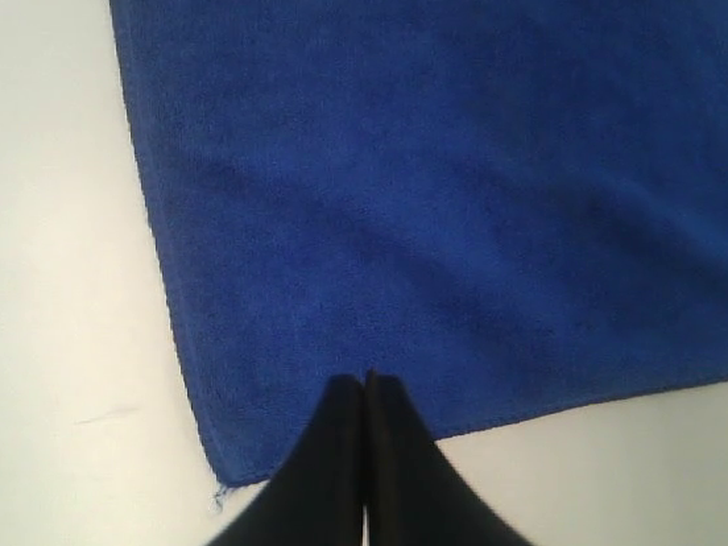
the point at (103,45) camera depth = 27.0 centimeters
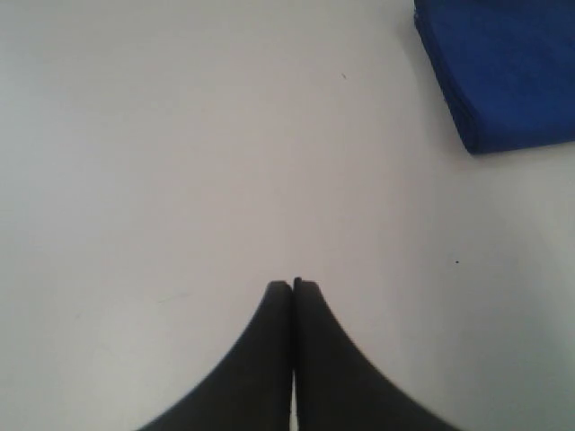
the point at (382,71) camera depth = 40.3 centimeters
